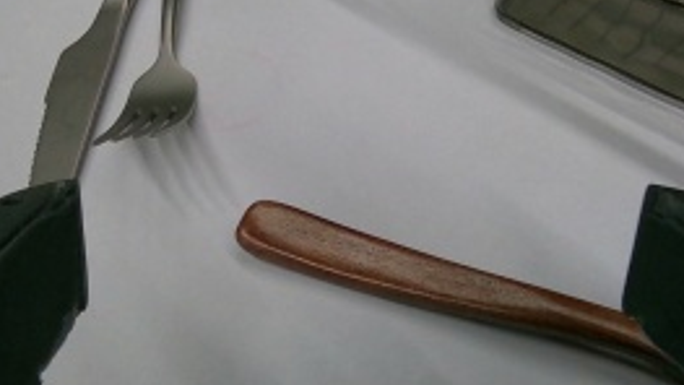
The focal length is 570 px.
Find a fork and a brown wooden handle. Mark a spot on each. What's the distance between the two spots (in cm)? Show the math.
Fork: pixel (159, 105), depth: about 18.7 cm
Brown wooden handle: pixel (295, 240), depth: about 14.9 cm
Gap across the image: about 5.9 cm
Depth gap = 18.7 - 14.9 = 3.8 cm
Straight-line distance = sqrt(gap across the image^2 + depth gap^2) = sqrt(5.9^2 + 3.8^2) = 7.0 cm
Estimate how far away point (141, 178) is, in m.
0.17
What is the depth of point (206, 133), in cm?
18.1
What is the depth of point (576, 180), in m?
0.16
